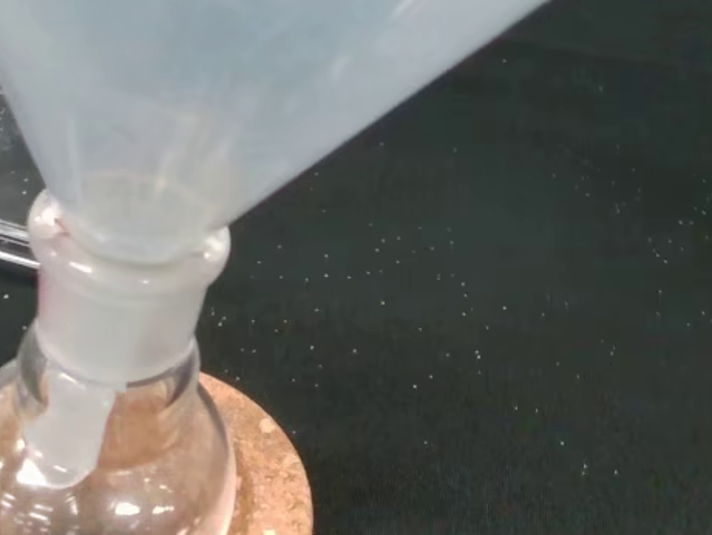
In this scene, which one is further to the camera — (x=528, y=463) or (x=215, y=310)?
(x=215, y=310)

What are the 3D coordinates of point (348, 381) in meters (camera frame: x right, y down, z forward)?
(-0.002, 0.030, 0.252)

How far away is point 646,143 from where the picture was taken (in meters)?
0.410

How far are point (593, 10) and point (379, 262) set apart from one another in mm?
331

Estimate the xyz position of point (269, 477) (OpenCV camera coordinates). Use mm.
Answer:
(-17, 40, 183)

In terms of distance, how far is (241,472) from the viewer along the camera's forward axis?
0.182m

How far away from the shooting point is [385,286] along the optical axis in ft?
0.954

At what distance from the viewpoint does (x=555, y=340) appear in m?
0.280

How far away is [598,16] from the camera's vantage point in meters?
0.556

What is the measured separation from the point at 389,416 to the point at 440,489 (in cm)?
2.6

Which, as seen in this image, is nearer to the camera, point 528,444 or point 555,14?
point 528,444

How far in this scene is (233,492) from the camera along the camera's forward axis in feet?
0.561

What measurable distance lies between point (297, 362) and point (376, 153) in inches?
5.23

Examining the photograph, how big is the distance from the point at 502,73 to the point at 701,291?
0.593 feet

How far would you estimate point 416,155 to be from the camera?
36.9 cm

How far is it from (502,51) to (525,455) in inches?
11.48

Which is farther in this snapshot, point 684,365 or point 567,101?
point 567,101

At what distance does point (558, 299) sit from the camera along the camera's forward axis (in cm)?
29.9

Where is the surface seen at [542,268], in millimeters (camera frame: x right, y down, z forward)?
(62, 0, 313)

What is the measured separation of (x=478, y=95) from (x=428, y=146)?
65 mm

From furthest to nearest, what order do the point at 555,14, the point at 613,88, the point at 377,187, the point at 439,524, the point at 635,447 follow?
the point at 555,14 > the point at 613,88 > the point at 377,187 > the point at 635,447 > the point at 439,524

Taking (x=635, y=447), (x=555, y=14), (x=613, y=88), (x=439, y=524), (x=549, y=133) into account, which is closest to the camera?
(x=439, y=524)

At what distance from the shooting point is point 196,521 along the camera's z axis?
152mm
